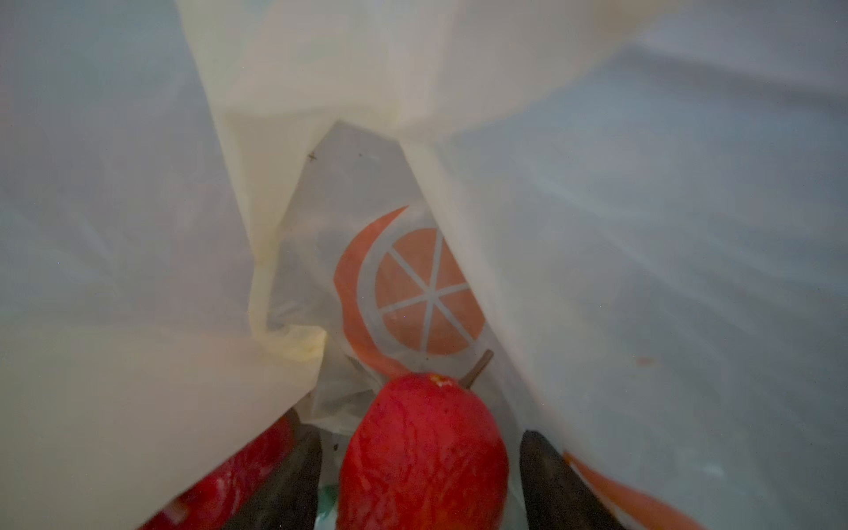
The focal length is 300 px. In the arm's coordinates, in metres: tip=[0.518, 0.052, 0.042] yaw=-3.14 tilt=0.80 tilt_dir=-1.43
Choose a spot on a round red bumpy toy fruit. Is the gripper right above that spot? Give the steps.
Round red bumpy toy fruit: at (425, 468)
Where the gripper would land: (421, 440)
Error right in the image ≈ 0.004 m
Error up in the image ≈ -0.003 m
Image right, in the arm's axes = (cos(yaw), sin(yaw)) = (cos(-3.14), sin(-3.14)) = (-1.000, -0.002)
Image up, in the arm's axes = (-sin(yaw), cos(yaw)) = (0.002, -1.000)
Move = error right * image right + error up * image up = 0.004 * (-1.000, -0.002) + (-0.003) * (0.002, -1.000) = (-0.004, 0.003) m
Target = tip + move = (0.518, 0.052) + (-0.004, 0.003) = (0.514, 0.055) m
Distance to move = sqrt((-0.004)^2 + 0.003^2) = 0.005 m
Lined up (within 0.02 m)? 0.005 < 0.02, so yes
